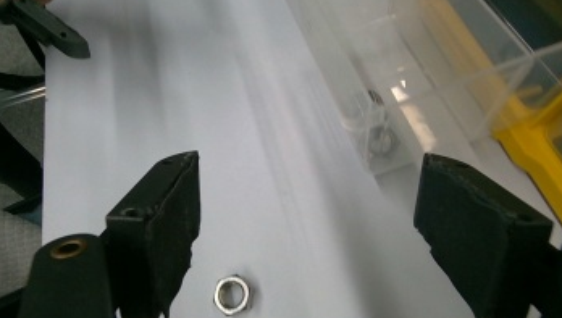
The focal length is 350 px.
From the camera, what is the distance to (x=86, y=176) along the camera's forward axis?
260mm

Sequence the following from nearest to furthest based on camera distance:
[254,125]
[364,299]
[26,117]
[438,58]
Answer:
[364,299]
[438,58]
[254,125]
[26,117]

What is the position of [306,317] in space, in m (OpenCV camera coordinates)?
(0.014, 0.091, 0.204)

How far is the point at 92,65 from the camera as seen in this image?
30.8cm

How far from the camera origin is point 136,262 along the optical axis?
0.223 ft

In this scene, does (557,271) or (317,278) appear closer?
(557,271)

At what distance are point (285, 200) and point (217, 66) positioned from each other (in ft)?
0.433

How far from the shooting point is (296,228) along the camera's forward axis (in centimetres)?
22.7

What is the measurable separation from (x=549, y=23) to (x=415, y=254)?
0.163m

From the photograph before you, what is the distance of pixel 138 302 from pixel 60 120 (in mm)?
271

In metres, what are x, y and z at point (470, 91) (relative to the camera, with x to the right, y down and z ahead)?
(0.081, -0.029, 0.150)

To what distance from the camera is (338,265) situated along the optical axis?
0.215 metres

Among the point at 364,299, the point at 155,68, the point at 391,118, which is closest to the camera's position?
the point at 391,118

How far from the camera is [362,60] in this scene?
0.899ft

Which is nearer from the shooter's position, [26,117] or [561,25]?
[561,25]

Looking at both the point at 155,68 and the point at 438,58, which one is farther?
the point at 155,68

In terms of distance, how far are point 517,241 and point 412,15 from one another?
8.35 inches

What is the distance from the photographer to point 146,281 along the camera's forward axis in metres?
0.069

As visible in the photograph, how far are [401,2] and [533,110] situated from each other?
0.111 m

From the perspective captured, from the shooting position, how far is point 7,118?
3.565 feet

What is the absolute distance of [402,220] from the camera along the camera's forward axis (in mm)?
221

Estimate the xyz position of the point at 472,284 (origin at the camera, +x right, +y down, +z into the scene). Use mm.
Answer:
(42, 28, 79)

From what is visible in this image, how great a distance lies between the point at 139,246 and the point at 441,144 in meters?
0.186
